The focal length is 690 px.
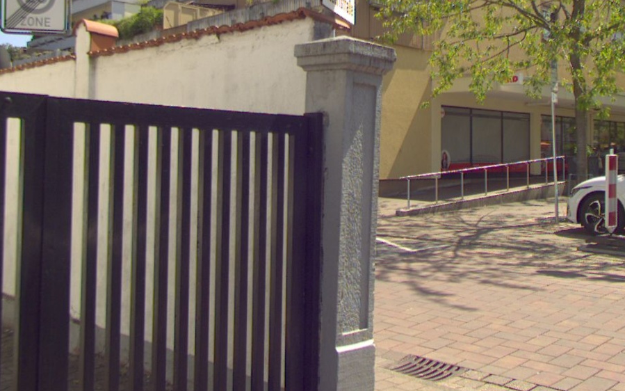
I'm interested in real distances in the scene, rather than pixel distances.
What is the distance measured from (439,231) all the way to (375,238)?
57.0 inches

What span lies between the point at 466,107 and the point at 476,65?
421 centimetres

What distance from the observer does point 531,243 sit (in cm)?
1100

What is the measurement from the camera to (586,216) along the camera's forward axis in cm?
1251

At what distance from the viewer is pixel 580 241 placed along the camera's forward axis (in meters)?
11.3

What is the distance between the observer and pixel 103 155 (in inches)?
93.9

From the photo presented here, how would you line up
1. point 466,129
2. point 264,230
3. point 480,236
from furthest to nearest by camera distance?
point 466,129, point 264,230, point 480,236

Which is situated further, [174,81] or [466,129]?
[466,129]

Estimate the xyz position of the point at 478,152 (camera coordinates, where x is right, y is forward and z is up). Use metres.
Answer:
(5.49, 23.04, 1.42)

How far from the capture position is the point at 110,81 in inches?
184

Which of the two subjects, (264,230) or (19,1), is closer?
(19,1)

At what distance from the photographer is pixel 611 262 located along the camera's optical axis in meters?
9.44

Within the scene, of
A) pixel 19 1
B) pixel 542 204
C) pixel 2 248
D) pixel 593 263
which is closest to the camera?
pixel 2 248

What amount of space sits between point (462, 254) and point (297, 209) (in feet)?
24.2

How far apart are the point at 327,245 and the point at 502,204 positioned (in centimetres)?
825

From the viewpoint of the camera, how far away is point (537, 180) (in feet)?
75.5

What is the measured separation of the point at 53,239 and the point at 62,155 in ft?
10.3

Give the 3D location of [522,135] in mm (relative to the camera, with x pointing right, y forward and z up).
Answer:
(7490, 24927, 2095)

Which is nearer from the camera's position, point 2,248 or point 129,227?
point 129,227

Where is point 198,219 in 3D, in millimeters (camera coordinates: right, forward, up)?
(-665, 4010, -131)

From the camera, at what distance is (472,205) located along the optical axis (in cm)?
1726

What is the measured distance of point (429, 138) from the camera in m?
20.8

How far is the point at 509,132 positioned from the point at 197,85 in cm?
2187
